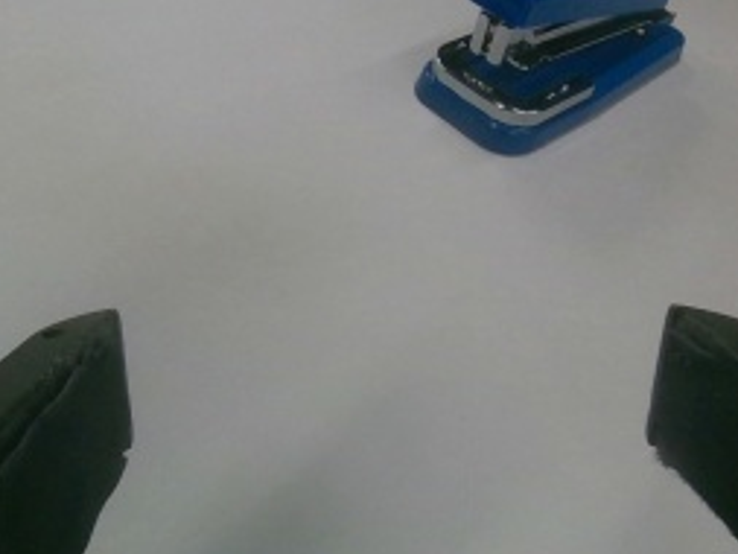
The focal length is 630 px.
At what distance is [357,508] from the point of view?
0.15 metres

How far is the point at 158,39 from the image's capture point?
26.3cm

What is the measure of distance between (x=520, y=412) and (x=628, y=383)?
3.5cm

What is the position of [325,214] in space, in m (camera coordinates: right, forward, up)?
(-0.015, 0.208, 0.020)

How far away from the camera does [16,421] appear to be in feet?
0.21

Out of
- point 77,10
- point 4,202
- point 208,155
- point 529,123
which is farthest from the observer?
point 77,10

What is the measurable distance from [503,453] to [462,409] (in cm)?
1.5

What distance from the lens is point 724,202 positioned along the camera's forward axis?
242 millimetres

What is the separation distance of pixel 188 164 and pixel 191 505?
120 millimetres

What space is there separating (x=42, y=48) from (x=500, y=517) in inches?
9.50

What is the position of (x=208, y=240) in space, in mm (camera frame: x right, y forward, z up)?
(-50, 194, 11)

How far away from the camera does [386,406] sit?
0.17 m

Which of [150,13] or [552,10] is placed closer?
[552,10]

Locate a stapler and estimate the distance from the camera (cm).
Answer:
[552,48], 24.9 cm

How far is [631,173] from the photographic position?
246mm

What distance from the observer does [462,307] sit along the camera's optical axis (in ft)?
0.63

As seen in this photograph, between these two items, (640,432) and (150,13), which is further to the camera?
(150,13)

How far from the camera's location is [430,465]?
156mm
